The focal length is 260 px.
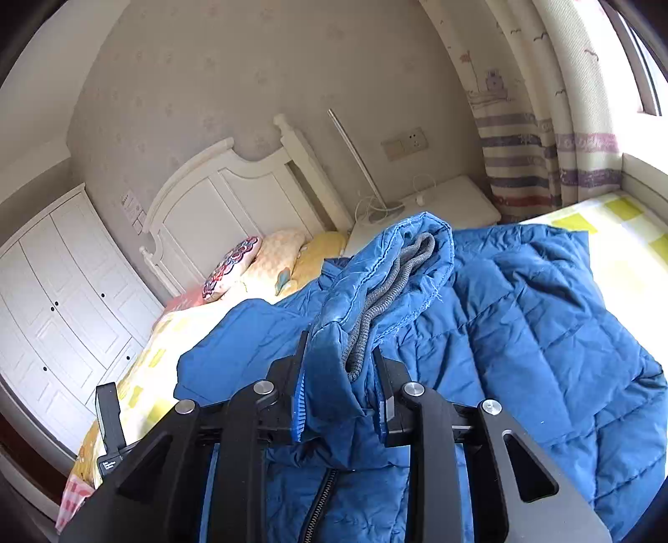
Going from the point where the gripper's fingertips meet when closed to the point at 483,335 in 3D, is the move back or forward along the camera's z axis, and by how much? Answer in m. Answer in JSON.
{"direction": "forward", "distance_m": 0.044}

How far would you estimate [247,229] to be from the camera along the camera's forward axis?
1222 millimetres

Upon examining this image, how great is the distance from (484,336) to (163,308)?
2.400m

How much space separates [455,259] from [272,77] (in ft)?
3.319

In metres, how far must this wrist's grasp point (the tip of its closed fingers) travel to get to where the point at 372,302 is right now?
0.029

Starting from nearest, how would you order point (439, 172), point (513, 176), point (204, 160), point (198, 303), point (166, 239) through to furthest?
point (513, 176) → point (439, 172) → point (204, 160) → point (198, 303) → point (166, 239)

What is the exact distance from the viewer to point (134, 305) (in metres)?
1.671

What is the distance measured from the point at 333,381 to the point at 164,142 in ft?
5.013

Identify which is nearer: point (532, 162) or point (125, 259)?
point (532, 162)

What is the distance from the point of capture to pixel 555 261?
0.167 meters

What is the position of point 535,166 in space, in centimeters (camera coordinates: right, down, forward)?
(53.7, -29.5, 49.1)

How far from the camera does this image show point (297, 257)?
41.16 inches

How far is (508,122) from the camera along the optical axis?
0.474 meters

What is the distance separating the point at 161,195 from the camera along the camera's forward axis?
1.180m

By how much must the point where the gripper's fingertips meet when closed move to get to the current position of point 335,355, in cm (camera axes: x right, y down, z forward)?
(-0.1, -0.4, -2.9)

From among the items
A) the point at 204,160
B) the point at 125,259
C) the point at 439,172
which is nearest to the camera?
the point at 439,172

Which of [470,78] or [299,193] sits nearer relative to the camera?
[470,78]

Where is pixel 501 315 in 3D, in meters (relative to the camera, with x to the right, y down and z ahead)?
(0.130, 0.031, 0.170)

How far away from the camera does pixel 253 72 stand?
779 millimetres

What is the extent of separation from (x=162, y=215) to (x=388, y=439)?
1.665m

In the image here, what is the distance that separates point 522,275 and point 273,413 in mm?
215

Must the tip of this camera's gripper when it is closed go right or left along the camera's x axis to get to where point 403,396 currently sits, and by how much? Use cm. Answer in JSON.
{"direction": "right", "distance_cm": 2.0}

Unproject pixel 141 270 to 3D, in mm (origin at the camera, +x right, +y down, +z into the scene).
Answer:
(-1635, -45, 1714)

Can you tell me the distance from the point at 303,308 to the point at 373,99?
32.68 inches

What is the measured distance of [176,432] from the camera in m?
0.053

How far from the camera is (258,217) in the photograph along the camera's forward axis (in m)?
1.167

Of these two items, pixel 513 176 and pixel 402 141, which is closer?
pixel 513 176
